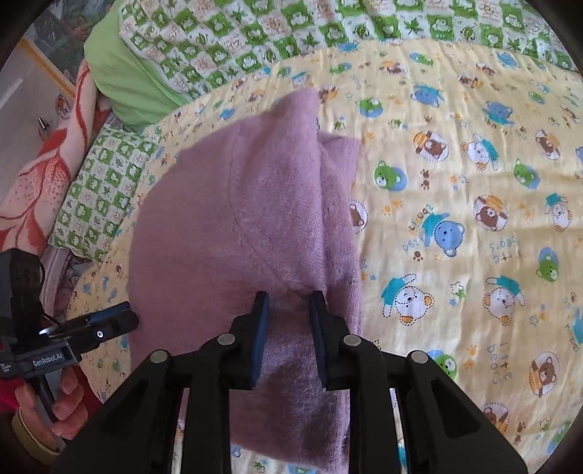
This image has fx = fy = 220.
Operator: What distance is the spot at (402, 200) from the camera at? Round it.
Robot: 0.16 m
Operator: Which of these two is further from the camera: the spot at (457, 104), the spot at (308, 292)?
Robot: the spot at (457, 104)
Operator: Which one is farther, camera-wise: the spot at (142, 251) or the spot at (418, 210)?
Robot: the spot at (142, 251)
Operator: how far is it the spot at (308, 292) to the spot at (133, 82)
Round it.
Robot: 0.59 m
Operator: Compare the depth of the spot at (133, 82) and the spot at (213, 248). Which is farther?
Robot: the spot at (133, 82)
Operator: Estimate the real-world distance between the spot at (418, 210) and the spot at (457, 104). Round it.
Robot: 0.13 m
